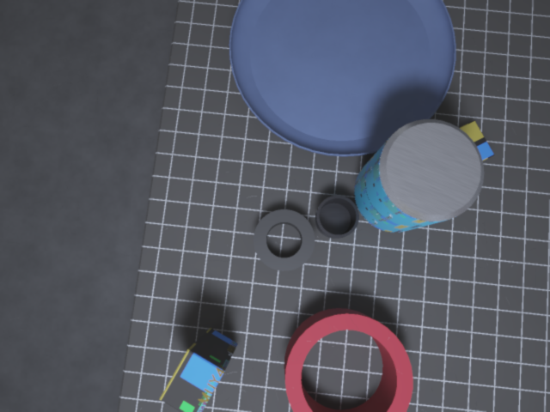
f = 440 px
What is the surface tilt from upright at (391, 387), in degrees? 0
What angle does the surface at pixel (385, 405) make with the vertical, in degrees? 1
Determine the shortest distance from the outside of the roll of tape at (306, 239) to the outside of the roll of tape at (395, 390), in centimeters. 4.5
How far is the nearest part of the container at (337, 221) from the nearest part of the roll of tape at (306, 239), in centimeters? 0.5
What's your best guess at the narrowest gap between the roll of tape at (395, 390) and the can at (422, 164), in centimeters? 7.7
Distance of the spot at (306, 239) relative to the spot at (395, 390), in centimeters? 14.1
